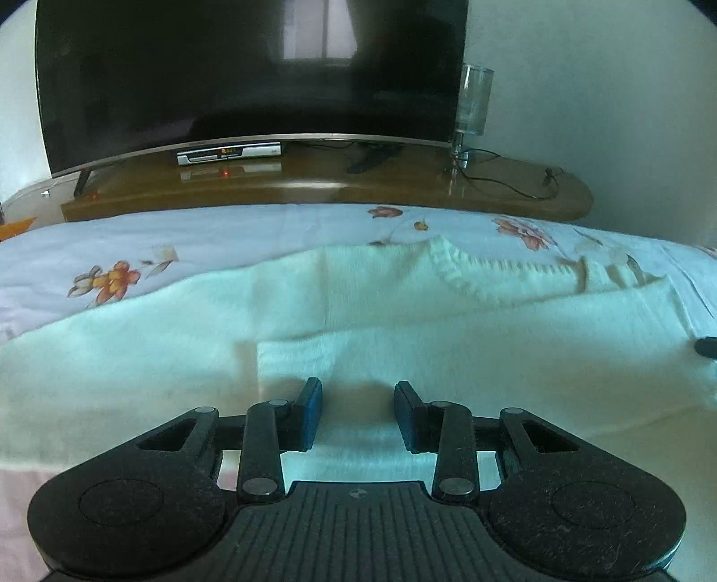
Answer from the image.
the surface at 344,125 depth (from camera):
666 millimetres
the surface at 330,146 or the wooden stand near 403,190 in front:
The wooden stand near 403,190
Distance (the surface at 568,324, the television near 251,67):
750 millimetres
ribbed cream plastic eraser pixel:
No ribbed cream plastic eraser visible
